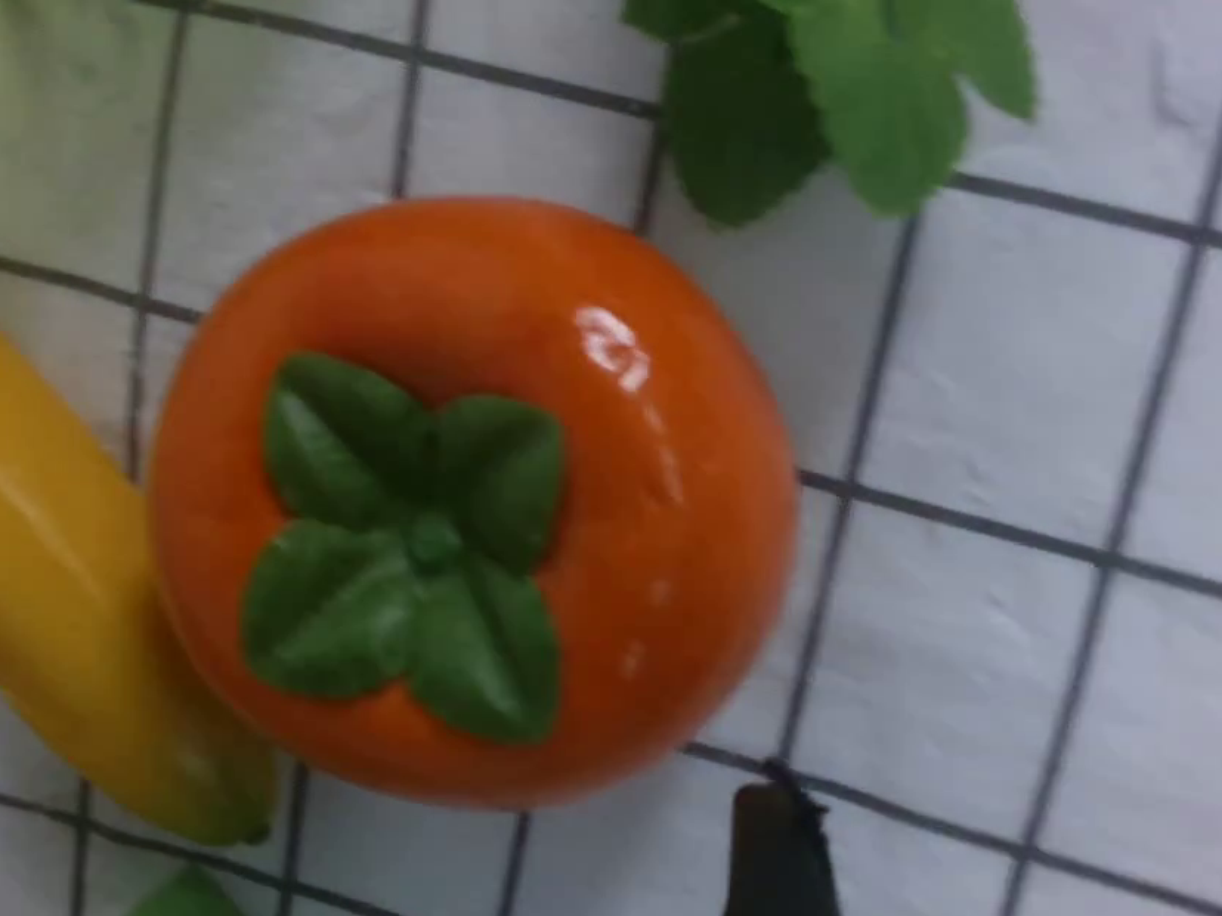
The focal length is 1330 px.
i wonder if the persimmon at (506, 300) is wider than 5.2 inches no
